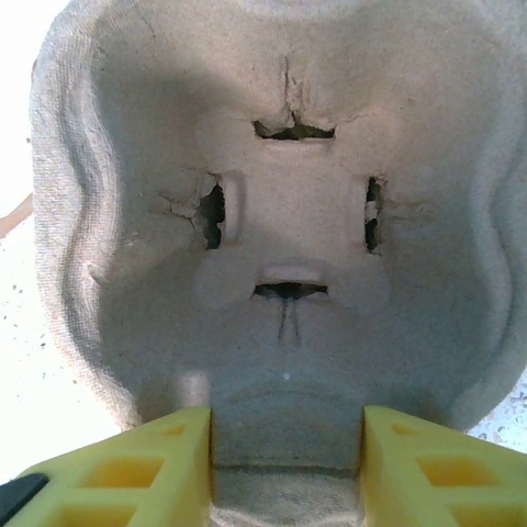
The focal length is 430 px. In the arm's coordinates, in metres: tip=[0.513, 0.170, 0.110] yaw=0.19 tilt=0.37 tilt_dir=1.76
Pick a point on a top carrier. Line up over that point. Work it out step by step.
Top carrier: at (290, 220)
Going straight down, the gripper lands at: (286, 427)
Gap right in the image ≈ 0.002 m
Gap up in the image ≈ 0.046 m
Image right, in the arm's axes = (cos(yaw), sin(yaw)) = (cos(0.19), sin(0.19)) = (0.982, 0.189)
Image up, in the arm's axes = (-sin(yaw), cos(yaw)) = (-0.189, 0.982)
Move = gap right × image right + gap up × image up = 0.002 × (0.982, 0.189) + 0.046 × (-0.189, 0.982) = (-0.007, 0.046) m
Goal = tip + move = (0.513, 0.170) + (-0.007, 0.046) = (0.506, 0.216) m
Distance to move = √((-0.007)² + 0.046²) = 0.047 m
Lined up to begin with (within 0.02 m)? 0.047 ≥ 0.02, so no
